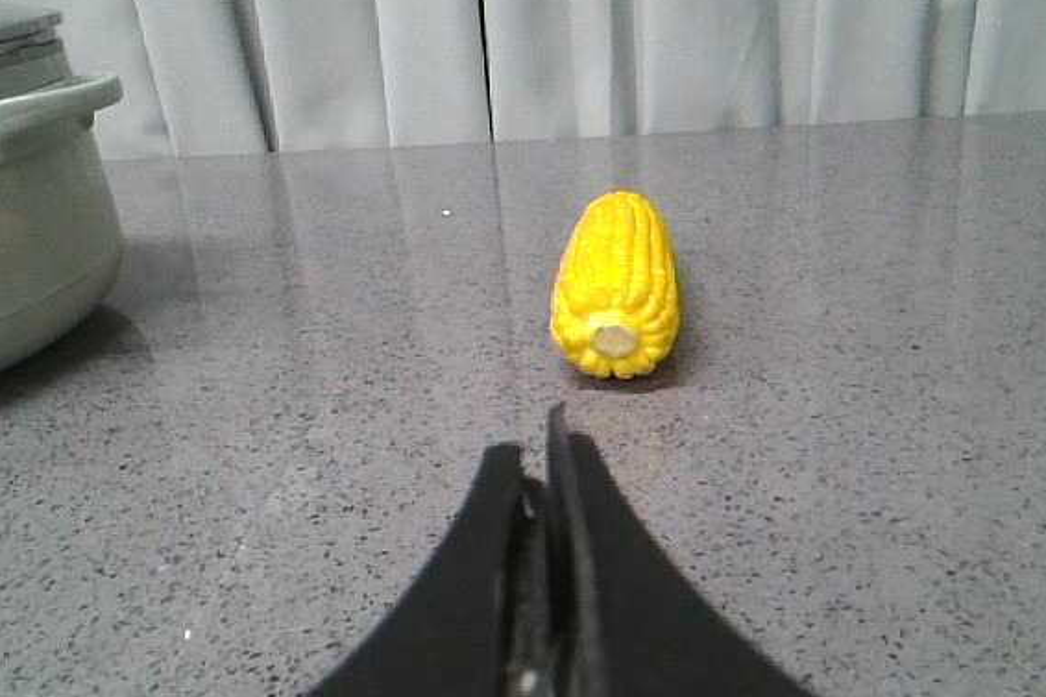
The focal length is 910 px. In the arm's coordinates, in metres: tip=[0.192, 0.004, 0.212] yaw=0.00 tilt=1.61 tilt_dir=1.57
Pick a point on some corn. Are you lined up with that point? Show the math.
Corn: at (616, 285)
Going straight down, the gripper lands: below the picture
Error right in the picture ≈ 0.023 m
Error up in the picture ≈ 0.228 m
Picture right, in the arm's axes = (cos(yaw), sin(yaw)) = (cos(0.00), sin(0.00)) = (1.000, 0.000)
Picture up, in the arm's axes = (-sin(yaw), cos(yaw)) = (0.000, 1.000)
Move = error right × picture right + error up × picture up = 0.023 × (1.000, 0.000) + 0.228 × (0.000, 1.000) = (0.023, 0.228) m
Goal = tip + move = (0.192, 0.004) + (0.023, 0.228) = (0.215, 0.232) m
Length of the move = √(0.023² + 0.228²) = 0.229 m
Lined up (within 0.02 m)? 0.229 ≥ 0.02, so no
